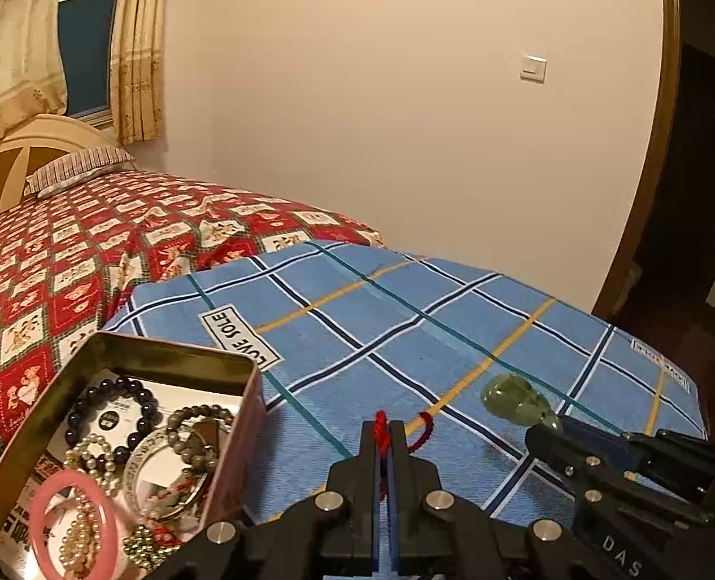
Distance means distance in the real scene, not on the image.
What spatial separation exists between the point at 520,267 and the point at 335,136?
102.1cm

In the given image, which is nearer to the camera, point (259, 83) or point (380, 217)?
point (380, 217)

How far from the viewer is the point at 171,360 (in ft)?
0.731

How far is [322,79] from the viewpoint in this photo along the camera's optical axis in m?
1.467

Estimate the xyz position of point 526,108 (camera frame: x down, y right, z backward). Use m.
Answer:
(-0.657, 0.562, -0.991)

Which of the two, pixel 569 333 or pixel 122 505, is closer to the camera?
pixel 122 505

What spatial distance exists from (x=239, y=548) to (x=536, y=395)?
166 millimetres

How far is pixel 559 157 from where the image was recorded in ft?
3.227

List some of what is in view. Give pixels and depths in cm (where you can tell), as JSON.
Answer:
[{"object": "pink bangle", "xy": [74, 535]}, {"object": "thin red cord", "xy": [382, 433]}, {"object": "open pink metal tin", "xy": [239, 442], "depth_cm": 16.8}, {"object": "blue checked blanket", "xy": [375, 320], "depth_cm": 32.1}]

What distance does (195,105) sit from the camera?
1.956 m

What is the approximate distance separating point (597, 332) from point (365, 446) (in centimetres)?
33.3

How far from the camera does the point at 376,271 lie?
15.40 inches

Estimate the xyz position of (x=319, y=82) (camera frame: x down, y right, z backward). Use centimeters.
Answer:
(-102.9, -19.7, -148.1)

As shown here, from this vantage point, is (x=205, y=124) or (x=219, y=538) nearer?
(x=219, y=538)

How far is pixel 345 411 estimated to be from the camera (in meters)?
0.232

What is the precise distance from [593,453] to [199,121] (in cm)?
258.8

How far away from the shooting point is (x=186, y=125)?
197.6 cm

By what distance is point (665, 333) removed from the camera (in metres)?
1.488
